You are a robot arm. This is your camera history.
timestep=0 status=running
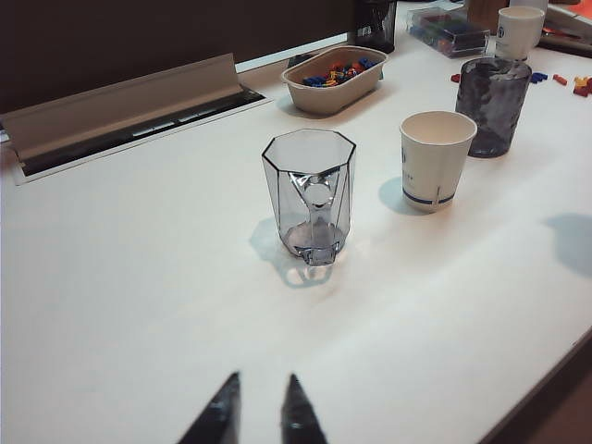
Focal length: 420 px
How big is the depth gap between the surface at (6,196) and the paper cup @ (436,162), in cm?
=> 11.7
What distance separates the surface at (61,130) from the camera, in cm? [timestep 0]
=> 62.1
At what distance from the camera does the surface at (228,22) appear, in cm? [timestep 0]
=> 73.2
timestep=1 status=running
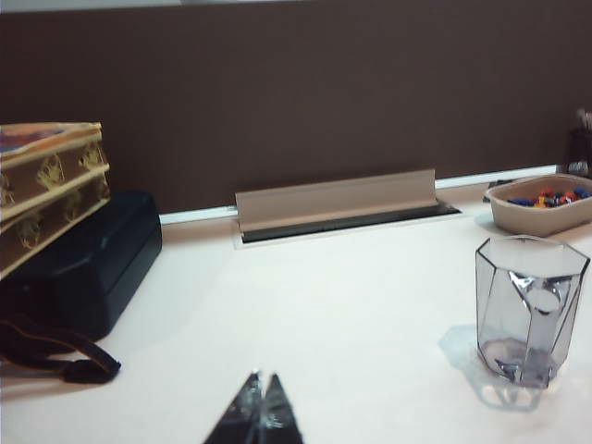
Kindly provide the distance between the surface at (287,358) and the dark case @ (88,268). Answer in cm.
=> 21.2
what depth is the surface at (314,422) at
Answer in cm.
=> 32.0
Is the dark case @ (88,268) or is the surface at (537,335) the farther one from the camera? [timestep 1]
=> dark case @ (88,268)
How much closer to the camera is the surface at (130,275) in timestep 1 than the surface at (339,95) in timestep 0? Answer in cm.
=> 12.0
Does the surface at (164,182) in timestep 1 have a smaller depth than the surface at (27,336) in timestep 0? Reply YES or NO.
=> NO.
